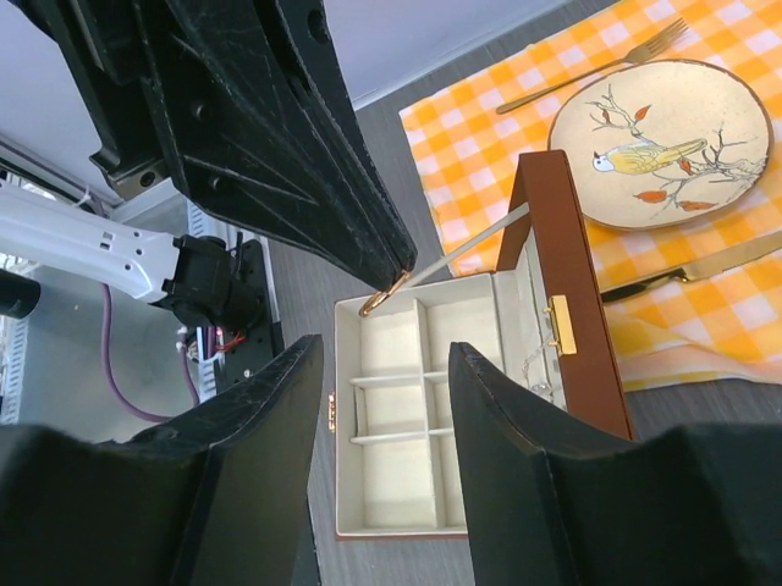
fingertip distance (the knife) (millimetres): 423
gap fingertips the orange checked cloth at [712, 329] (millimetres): 388
